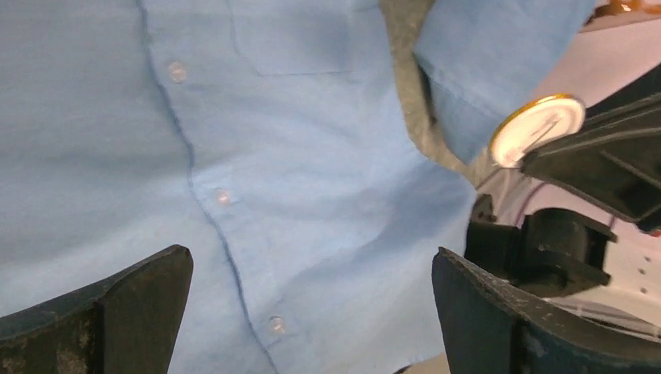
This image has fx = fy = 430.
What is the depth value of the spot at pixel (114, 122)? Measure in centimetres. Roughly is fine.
around 21 centimetres
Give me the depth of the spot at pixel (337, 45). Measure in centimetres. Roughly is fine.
around 32 centimetres
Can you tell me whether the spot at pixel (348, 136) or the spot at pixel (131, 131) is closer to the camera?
the spot at pixel (131, 131)
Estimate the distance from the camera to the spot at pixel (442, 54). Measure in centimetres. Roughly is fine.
around 42 centimetres
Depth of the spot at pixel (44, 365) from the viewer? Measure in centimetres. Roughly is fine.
around 7 centimetres
